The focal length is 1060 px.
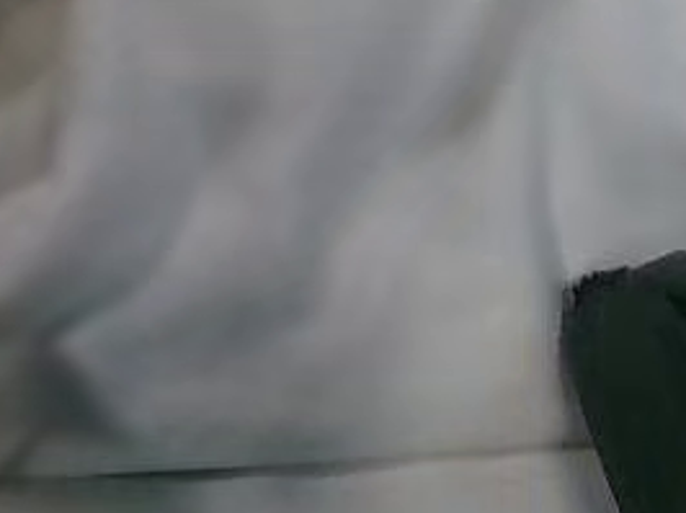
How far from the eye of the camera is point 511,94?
109 mm

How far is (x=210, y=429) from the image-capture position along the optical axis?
0.111 m

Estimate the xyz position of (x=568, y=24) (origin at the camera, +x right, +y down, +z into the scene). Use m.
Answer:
(0.022, -0.023, 0.107)

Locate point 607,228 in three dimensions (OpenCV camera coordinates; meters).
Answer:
(0.025, -0.003, 0.109)

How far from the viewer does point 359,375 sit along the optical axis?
109 millimetres

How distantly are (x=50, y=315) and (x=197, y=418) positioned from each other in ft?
0.063

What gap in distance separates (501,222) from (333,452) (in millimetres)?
29

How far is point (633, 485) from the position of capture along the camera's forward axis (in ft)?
0.304

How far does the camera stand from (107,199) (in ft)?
0.354

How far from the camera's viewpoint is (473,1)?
10.7 centimetres

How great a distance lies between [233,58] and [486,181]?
2.8 cm

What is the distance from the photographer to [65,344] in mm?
111

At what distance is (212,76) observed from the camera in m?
0.106

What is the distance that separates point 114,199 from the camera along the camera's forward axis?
0.354 ft

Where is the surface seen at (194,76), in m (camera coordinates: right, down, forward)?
(-0.015, -0.018, 0.106)

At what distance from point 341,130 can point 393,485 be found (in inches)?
1.42

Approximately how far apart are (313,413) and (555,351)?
0.024 metres
